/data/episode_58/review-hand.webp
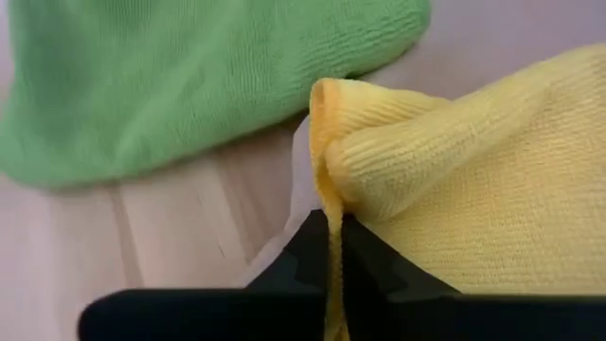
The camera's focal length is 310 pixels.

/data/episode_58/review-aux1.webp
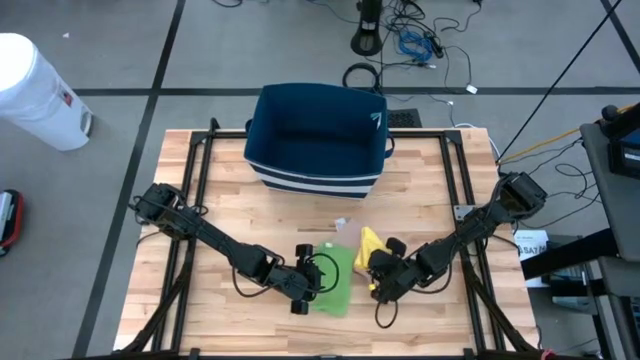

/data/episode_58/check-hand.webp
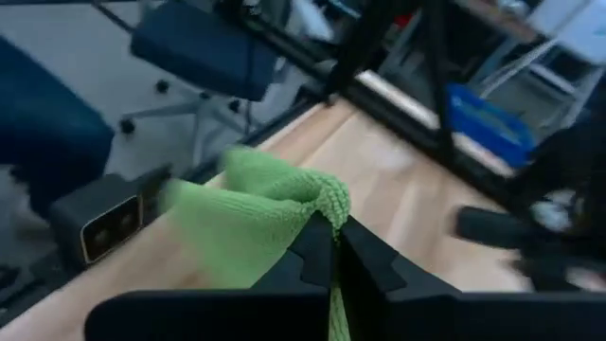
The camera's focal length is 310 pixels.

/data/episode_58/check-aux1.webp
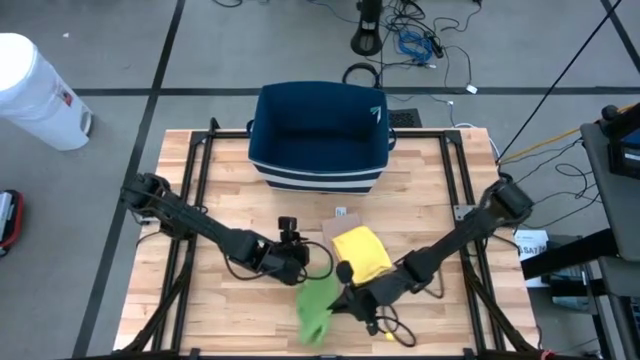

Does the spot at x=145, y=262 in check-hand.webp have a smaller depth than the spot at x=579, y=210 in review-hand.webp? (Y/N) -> N
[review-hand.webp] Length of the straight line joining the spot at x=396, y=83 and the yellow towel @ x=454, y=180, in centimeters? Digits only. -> 5.3
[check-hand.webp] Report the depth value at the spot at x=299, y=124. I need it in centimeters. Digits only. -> 42.1
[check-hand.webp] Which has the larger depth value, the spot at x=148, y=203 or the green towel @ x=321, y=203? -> spot at x=148, y=203
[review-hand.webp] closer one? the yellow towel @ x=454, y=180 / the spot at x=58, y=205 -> yellow towel @ x=454, y=180
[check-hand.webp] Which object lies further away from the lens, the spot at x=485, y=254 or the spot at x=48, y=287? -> spot at x=485, y=254
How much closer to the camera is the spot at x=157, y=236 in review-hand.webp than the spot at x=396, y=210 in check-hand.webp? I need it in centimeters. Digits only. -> 23.8
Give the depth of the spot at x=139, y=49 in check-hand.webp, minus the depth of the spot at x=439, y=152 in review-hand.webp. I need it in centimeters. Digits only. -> 89.6
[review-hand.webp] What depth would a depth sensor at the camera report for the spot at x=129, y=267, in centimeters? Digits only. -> 13.8
